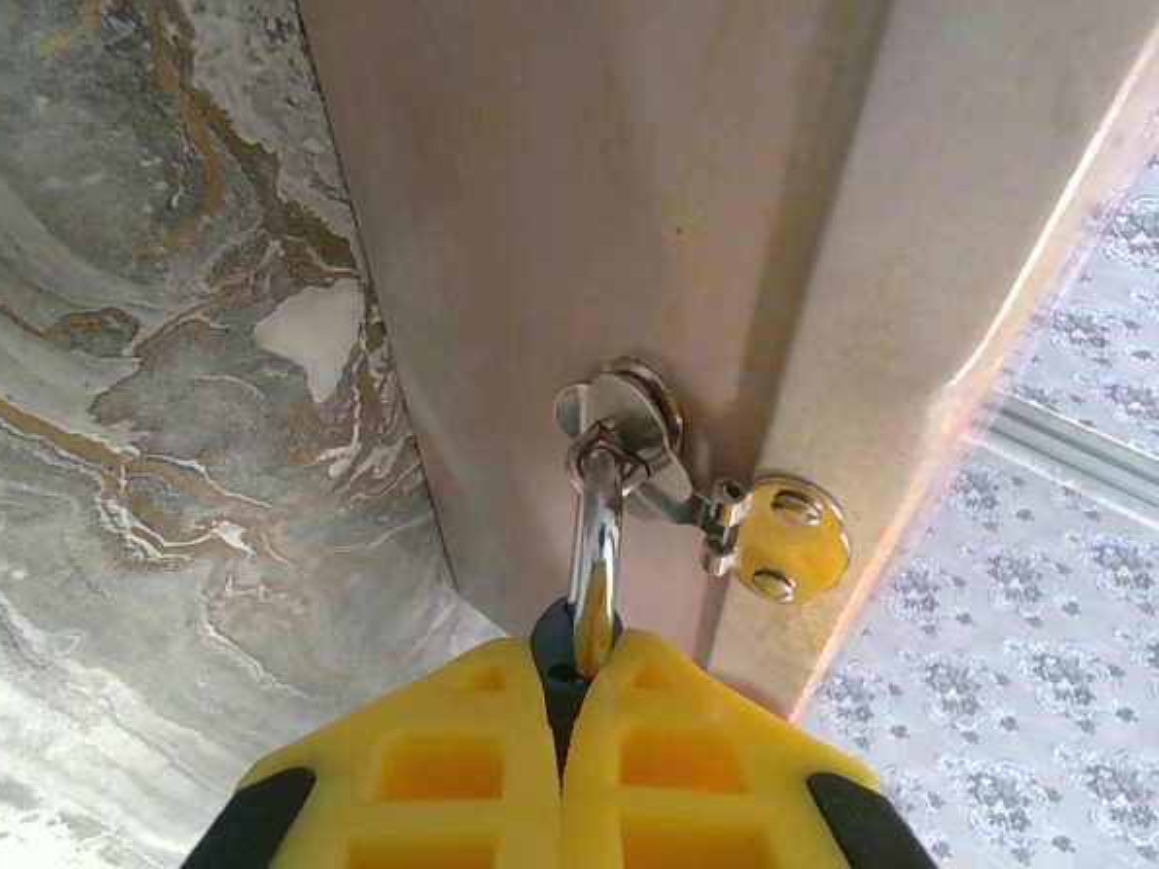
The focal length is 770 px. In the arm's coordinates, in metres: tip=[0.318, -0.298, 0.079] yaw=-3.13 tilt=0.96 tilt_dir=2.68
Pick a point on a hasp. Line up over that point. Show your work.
Hasp: at (625, 413)
Where the gripper would land: (247, 447)
Error right in the picture ≈ 0.020 m
Error up in the picture ≈ 0.029 m
Picture right, in the arm's axes = (cos(yaw), sin(yaw)) = (cos(-3.13), sin(-3.13)) = (-1.000, -0.012)
Picture up, in the arm's axes = (-sin(yaw), cos(yaw)) = (0.012, -1.000)
Move = error right * picture right + error up * picture up = 0.020 * (-1.000, -0.012) + 0.029 * (0.012, -1.000) = (-0.020, -0.029) m
Target = tip + move = (0.318, -0.298) + (-0.020, -0.029) = (0.298, -0.327) m
Length of the move = sqrt((-0.020)^2 + (-0.029)^2) = 0.035 m
Lined up before moving (within 0.02 m)? 0.035 >= 0.02, so no
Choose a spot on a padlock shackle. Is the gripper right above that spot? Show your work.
Padlock shackle: at (596, 521)
Where the gripper would land: (247, 447)
Error right in the picture ≈ 0.012 m
Error up in the picture ≈ 0.020 m (measured in the arm's xy plane; from this camera angle, the point appears below the landing spot)
Picture right, in the arm's axes = (cos(yaw), sin(yaw)) = (cos(-3.13), sin(-3.13)) = (-1.000, -0.012)
Picture up, in the arm's axes = (-sin(yaw), cos(yaw)) = (0.012, -1.000)
Move = error right * picture right + error up * picture up = 0.012 * (-1.000, -0.012) + 0.020 * (0.012, -1.000) = (-0.012, -0.020) m
Target = tip + move = (0.318, -0.298) + (-0.012, -0.020) = (0.306, -0.318) m
Length of the move = sqrt((-0.012)^2 + (-0.020)^2) = 0.023 m
Lined up (within 0.02 m)? 0.023 >= 0.02, so no
